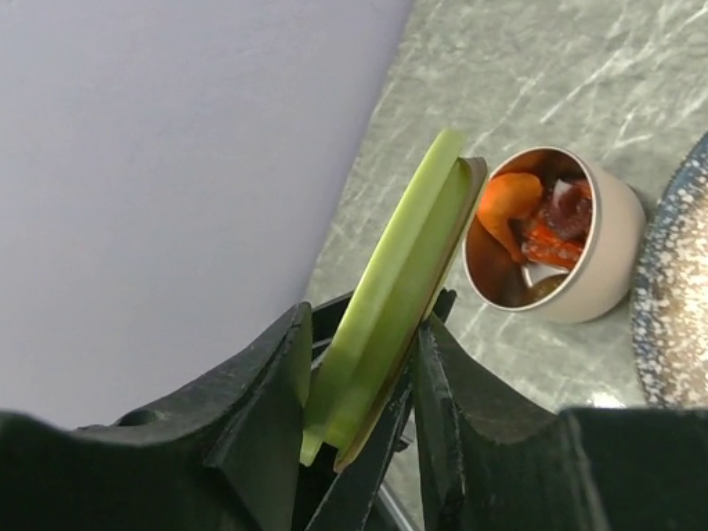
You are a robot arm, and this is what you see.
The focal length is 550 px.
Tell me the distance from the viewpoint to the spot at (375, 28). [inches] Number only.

28.3

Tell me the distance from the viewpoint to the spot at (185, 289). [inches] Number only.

29.1

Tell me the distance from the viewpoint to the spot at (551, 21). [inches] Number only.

18.6

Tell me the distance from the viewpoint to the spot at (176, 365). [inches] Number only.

30.3

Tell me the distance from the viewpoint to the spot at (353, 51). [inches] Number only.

28.3

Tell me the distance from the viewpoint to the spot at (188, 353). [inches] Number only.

30.4

